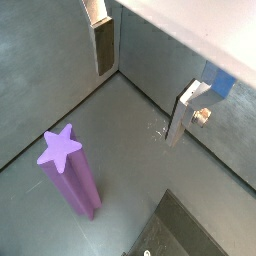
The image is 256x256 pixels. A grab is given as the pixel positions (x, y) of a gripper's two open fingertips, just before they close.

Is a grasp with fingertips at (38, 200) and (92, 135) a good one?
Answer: Yes

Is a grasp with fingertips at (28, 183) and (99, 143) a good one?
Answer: Yes

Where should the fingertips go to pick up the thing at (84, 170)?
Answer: [[40, 187], [89, 143]]

